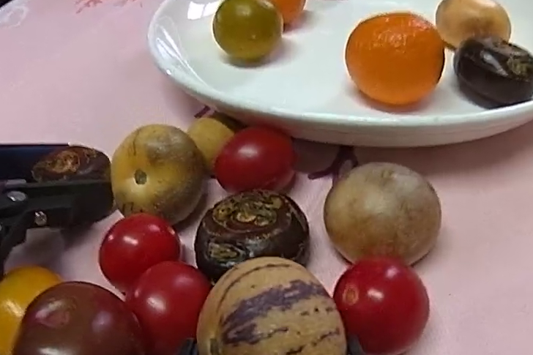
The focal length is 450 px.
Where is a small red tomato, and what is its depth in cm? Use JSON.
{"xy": [382, 299], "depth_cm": 12.5}
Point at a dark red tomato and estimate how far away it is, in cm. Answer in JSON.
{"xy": [134, 243], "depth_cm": 15.2}
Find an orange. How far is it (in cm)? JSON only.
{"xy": [394, 54], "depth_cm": 17.7}
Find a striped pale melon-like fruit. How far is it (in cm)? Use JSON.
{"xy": [272, 348], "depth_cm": 10.3}
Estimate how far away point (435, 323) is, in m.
0.143
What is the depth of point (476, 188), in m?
0.176
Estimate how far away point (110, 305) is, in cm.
11.0
